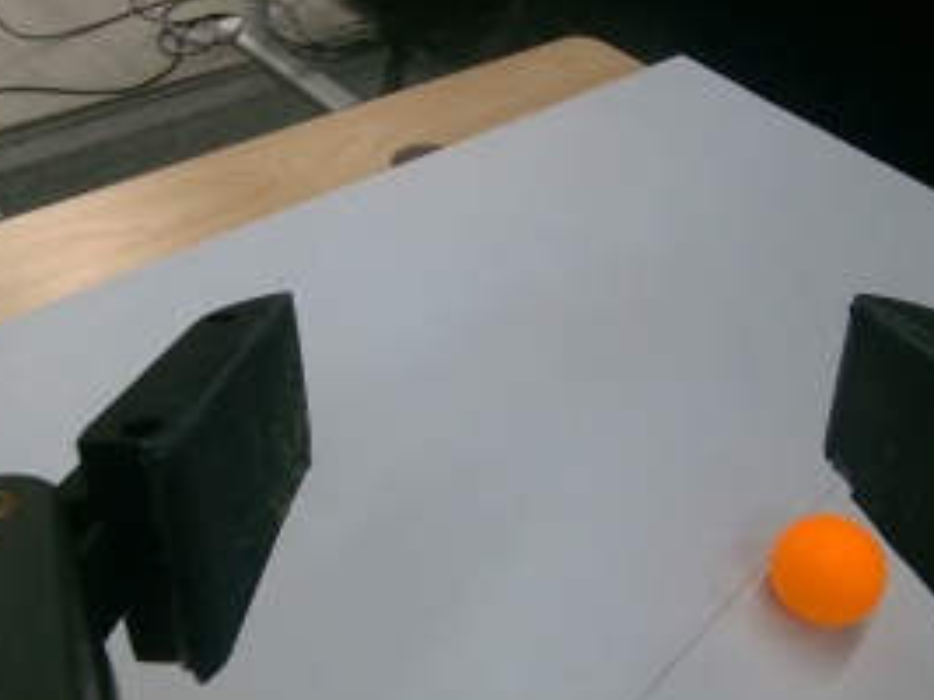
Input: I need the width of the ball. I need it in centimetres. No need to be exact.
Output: Approx. 4cm
